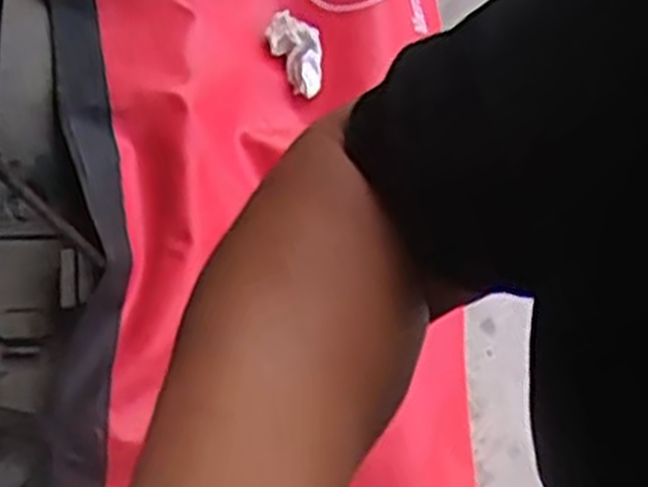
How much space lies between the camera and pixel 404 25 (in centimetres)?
95.8

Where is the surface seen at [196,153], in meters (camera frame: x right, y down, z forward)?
(-0.104, -0.073, 0.821)

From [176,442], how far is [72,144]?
51.2 cm

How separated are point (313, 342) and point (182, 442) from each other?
0.066 metres

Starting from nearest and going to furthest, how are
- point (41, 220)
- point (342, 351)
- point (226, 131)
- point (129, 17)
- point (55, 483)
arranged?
point (342, 351) < point (55, 483) < point (41, 220) < point (226, 131) < point (129, 17)

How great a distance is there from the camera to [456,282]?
1.258 ft

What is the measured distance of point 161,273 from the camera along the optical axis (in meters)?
0.730

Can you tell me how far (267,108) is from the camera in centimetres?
84.3

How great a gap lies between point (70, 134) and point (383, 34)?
0.322m

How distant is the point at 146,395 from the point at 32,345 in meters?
0.090

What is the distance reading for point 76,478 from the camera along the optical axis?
2.211ft

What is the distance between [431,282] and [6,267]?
453 mm

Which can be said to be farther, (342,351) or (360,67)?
(360,67)

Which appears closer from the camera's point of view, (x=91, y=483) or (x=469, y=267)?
(x=469, y=267)

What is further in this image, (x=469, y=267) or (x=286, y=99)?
(x=286, y=99)

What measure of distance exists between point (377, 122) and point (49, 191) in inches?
17.27

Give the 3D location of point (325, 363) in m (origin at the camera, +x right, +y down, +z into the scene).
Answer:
(0.000, 0.040, 0.342)

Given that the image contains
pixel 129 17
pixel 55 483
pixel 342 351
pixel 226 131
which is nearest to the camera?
pixel 342 351

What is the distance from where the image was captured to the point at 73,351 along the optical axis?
0.716m

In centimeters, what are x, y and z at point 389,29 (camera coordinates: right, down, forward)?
(6.1, -19.9, 94.1)

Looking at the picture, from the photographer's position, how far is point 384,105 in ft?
1.240

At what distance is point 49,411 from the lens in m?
0.686

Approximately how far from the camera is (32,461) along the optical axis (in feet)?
2.202
